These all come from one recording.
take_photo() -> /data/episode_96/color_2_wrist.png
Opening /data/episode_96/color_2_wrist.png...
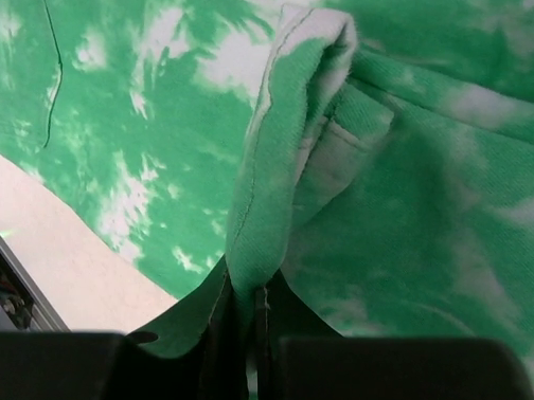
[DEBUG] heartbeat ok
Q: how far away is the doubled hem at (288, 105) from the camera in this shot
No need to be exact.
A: The doubled hem at (288, 105) has a depth from the camera of 11 cm.
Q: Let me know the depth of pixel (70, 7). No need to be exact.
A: The distance between the lens and pixel (70, 7) is 23 cm.
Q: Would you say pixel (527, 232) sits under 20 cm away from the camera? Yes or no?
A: Yes
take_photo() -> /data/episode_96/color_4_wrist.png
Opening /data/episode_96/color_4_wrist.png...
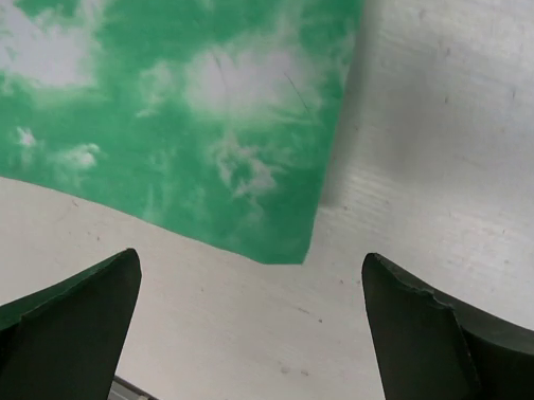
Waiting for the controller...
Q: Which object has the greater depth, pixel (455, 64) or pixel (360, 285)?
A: In terms of distance to the camera, between pixel (455, 64) and pixel (360, 285) the larger belongs to pixel (360, 285).
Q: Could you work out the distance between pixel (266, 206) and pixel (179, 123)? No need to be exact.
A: distance from pixel (266, 206) to pixel (179, 123) is roughly 6 cm
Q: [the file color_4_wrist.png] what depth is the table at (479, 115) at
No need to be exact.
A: Seen from the camera, the table at (479, 115) lies at a depth of 21 cm.
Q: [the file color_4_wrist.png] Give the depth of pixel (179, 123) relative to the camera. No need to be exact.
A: Relative to the camera, pixel (179, 123) sits at a depth of 21 cm.
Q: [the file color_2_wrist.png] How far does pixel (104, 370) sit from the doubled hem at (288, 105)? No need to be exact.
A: Measured in 3D, the distance from the doubled hem at (288, 105) to pixel (104, 370) is 8 cm.
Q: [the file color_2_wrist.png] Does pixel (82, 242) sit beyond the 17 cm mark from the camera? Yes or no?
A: Yes
